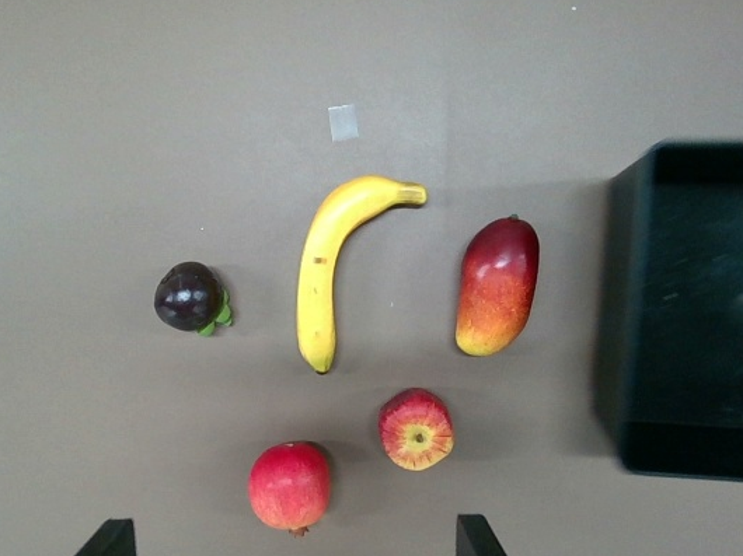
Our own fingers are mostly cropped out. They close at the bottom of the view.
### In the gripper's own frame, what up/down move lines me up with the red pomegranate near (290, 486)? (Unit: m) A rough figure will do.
down: 0.11 m

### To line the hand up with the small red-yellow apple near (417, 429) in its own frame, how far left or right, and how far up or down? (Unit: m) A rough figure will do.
right: 0.08 m, down: 0.05 m

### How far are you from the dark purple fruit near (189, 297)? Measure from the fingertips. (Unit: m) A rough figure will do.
0.33 m

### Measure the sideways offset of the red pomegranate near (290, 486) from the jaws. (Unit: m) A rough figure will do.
left: 0.03 m

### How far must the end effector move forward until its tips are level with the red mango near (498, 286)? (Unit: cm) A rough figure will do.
28 cm

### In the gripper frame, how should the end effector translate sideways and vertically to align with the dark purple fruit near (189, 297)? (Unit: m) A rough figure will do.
left: 0.11 m, up: 0.06 m

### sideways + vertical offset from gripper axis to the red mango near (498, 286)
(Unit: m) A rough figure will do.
right: 0.14 m, up: 0.07 m

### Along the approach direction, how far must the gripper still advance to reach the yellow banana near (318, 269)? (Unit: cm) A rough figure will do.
31 cm

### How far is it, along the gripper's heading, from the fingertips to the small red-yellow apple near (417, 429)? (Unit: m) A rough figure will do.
0.30 m

